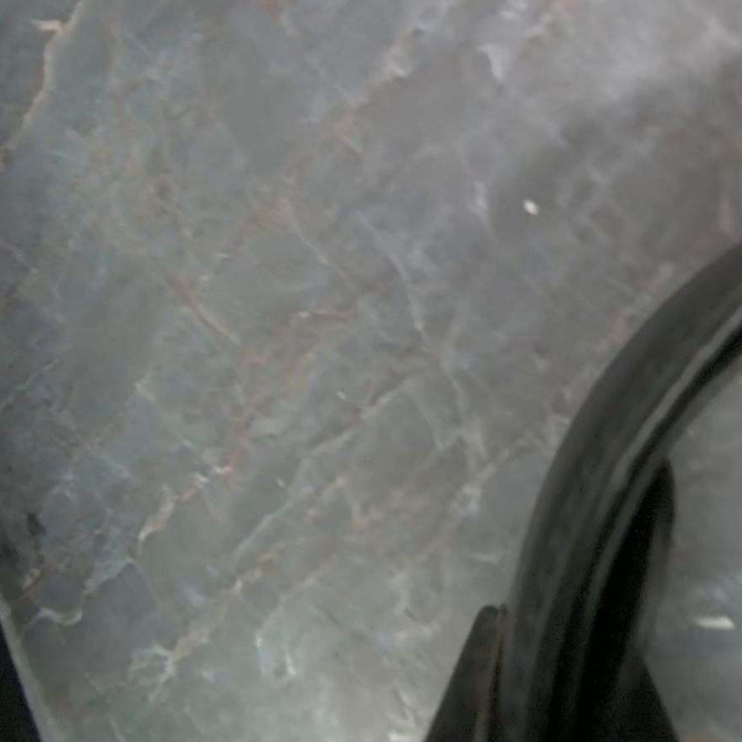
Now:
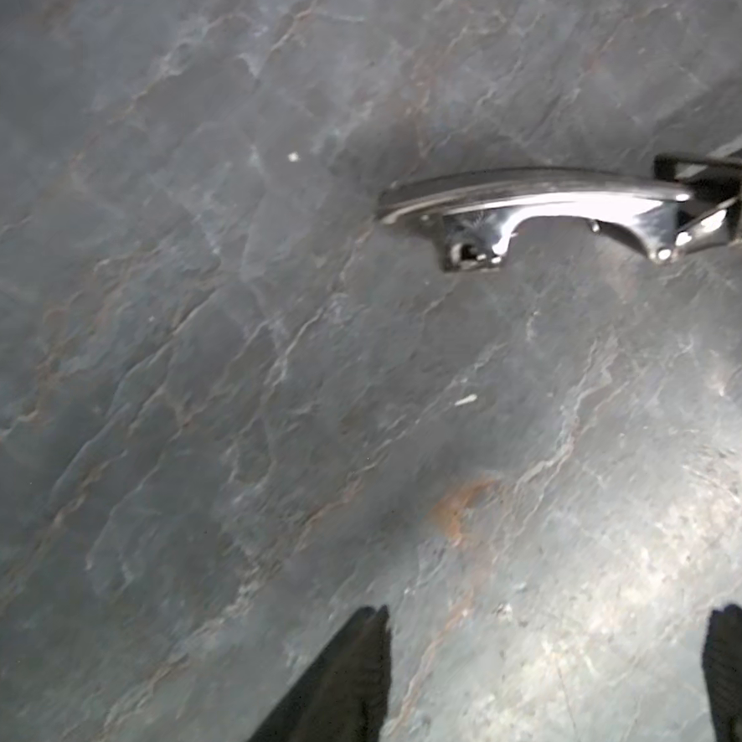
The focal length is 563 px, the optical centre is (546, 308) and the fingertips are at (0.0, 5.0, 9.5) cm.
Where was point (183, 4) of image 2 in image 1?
out of view
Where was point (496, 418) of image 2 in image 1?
out of view
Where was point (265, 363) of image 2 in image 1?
[453, 483]
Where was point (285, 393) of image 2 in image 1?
[473, 529]
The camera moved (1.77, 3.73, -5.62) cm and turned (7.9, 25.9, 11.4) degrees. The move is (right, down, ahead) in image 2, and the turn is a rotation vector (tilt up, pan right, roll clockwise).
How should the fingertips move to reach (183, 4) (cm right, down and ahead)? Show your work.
In image 1: out of view, so can't triangulate
Estimated depth ≈ 13.8 cm
Right of the camera ≈ -8.9 cm
Down from the camera ≈ -7.0 cm
Offset = (right, down, depth) − fingertips = (-8.9, -7.0, 13.8) − (0.0, 5.0, 9.5) = (-8.9, -12.0, 4.3) cm
Would the fingertips close on that exact spot? no
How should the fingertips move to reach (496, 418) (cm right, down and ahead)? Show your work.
In image 1: out of view, so can't triangulate
Estimated depth ≈ 15.0 cm
Right of the camera ≈ -1.3 cm
Down from the camera ≈ 2.7 cm
Offset = (right, down, depth) − fingertips = (-1.3, 2.7, 15.0) − (0.0, 5.0, 9.5) = (-1.3, -2.3, 5.5) cm
Would the fingertips close on that exact spot? no
